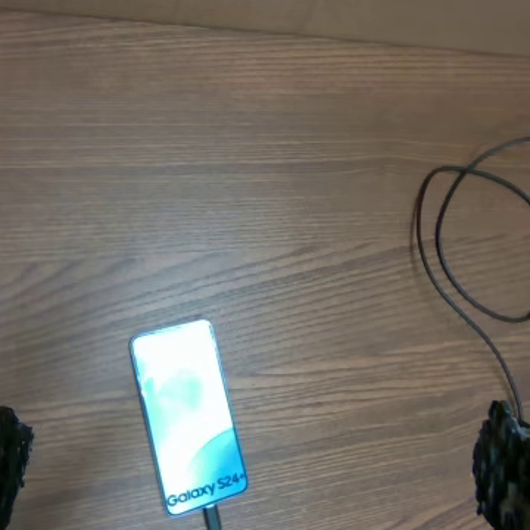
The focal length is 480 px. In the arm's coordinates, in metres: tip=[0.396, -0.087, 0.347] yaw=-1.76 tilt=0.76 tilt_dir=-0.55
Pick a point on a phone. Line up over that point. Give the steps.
Phone: at (175, 358)
Going straight down, the gripper lands at: (126, 396)
Offset right in the picture ≈ 0.040 m
Offset up in the picture ≈ 0.033 m
Picture right, in the arm's axes = (cos(yaw), sin(yaw)) = (cos(-1.76), sin(-1.76)) = (-0.188, -0.982)
Picture up, in the arm's axes = (-sin(yaw), cos(yaw)) = (0.982, -0.188)
Move = offset right × picture right + offset up × picture up = 0.040 × (-0.188, -0.982) + 0.033 × (0.982, -0.188) = (0.025, -0.045) m
Goal = tip + move = (0.396, -0.087) + (0.025, -0.045) = (0.421, -0.132) m
Length of the move = √(0.025² + (-0.045)²) = 0.051 m
Lined up before moving (within 0.02 m)? 0.051 ≥ 0.02, so no
